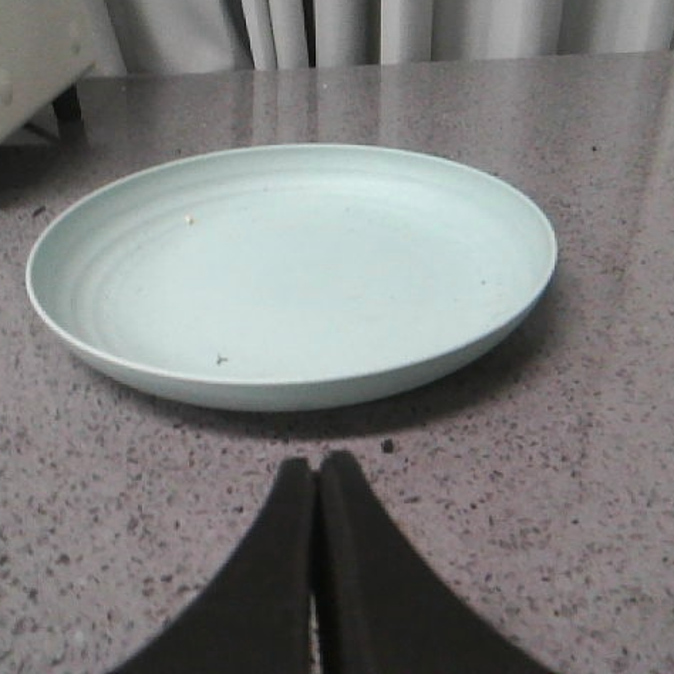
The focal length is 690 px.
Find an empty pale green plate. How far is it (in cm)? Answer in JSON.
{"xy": [293, 269], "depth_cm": 29.4}
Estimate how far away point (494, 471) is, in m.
0.198
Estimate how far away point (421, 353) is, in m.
0.241
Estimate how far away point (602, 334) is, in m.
0.252
